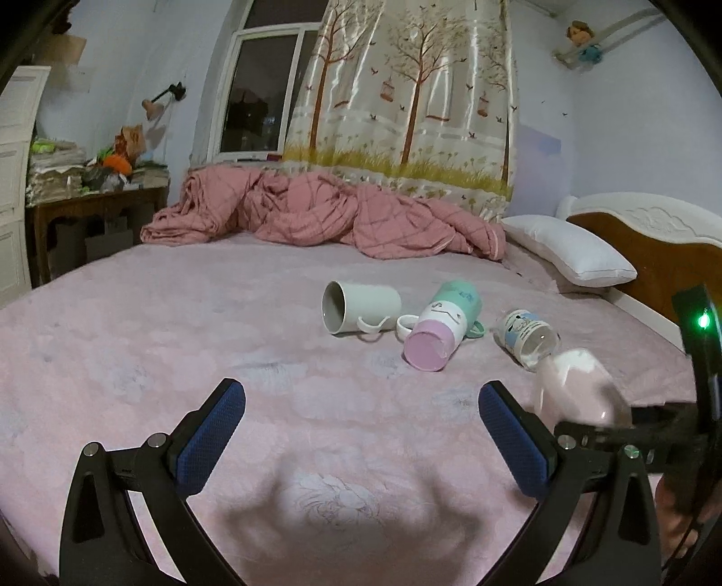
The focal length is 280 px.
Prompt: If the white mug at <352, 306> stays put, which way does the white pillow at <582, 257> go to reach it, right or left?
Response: left

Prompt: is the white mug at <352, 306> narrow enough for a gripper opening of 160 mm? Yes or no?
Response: yes

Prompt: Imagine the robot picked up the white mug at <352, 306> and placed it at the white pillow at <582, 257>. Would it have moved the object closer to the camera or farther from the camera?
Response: farther

